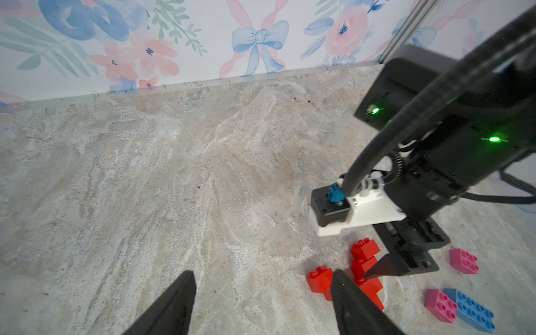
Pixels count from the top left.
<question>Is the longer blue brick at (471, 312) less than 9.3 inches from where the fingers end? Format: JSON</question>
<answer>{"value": false}</answer>
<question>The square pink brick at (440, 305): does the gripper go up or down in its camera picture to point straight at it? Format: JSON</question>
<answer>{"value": "down"}</answer>
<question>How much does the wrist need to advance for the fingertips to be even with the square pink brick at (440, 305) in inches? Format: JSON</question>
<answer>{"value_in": 4.5}</answer>
